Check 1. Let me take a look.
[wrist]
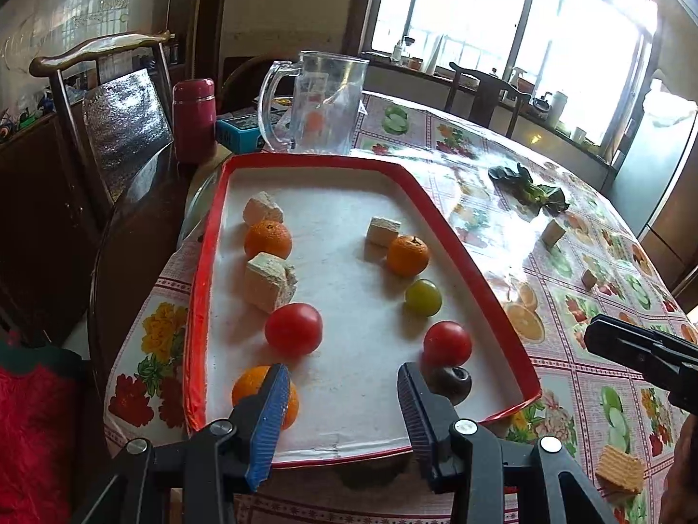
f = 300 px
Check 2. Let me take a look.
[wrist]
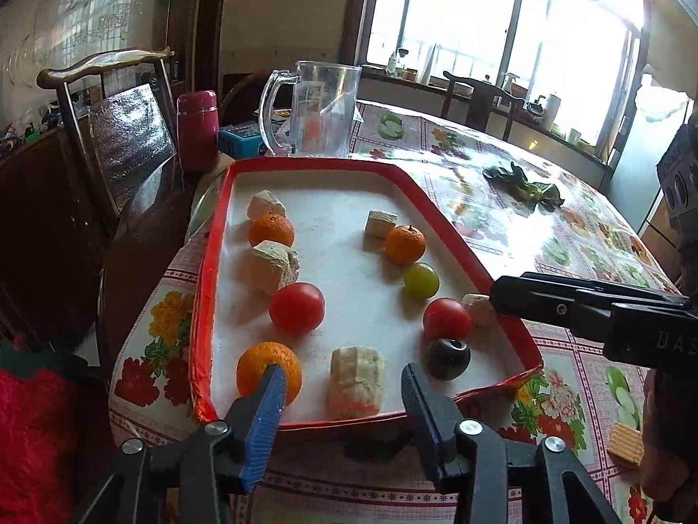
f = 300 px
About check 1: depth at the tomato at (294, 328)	16.4 centimeters
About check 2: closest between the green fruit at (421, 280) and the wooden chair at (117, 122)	the green fruit
